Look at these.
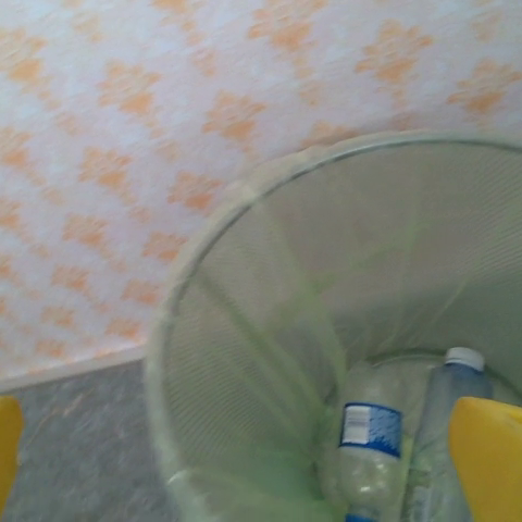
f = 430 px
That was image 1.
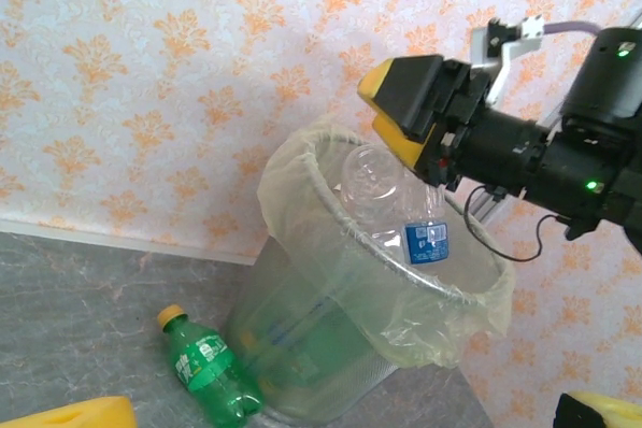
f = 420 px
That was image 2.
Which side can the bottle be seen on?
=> left
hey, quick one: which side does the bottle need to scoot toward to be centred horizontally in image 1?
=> left
